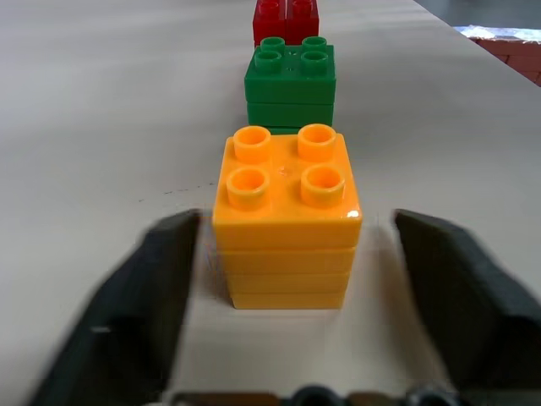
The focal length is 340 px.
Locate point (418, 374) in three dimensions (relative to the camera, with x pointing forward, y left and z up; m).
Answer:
(0.077, -0.036, -0.040)

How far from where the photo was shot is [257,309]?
9.1 cm

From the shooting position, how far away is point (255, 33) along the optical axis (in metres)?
0.15

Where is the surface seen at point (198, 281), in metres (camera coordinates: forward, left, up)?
(0.098, 0.020, -0.022)

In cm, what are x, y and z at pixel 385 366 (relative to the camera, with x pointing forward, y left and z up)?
(7.9, -2.8, -3.9)

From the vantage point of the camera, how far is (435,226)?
0.08 meters

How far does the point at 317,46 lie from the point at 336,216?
8.1 centimetres

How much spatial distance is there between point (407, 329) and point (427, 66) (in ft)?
0.52

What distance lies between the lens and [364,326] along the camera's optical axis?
8.6 cm

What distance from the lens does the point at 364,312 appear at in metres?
0.09

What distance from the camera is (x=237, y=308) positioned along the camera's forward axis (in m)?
0.09

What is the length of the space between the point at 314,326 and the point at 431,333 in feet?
0.09

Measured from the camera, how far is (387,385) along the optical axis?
7.6cm

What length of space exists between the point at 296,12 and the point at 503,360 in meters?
0.15

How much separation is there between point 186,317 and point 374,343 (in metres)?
0.05

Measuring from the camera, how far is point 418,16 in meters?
0.24

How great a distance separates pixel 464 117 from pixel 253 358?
0.14 m

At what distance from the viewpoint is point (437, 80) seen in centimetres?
17.3
